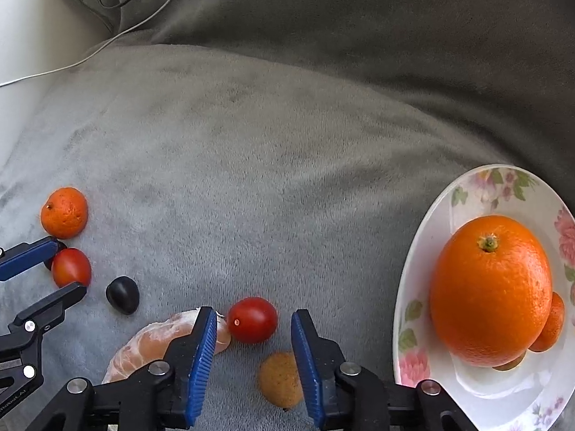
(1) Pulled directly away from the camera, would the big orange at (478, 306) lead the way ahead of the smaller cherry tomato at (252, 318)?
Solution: no
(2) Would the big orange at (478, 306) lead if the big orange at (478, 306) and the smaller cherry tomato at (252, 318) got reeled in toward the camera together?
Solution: yes
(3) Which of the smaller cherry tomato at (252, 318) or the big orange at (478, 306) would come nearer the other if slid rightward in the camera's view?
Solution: the smaller cherry tomato
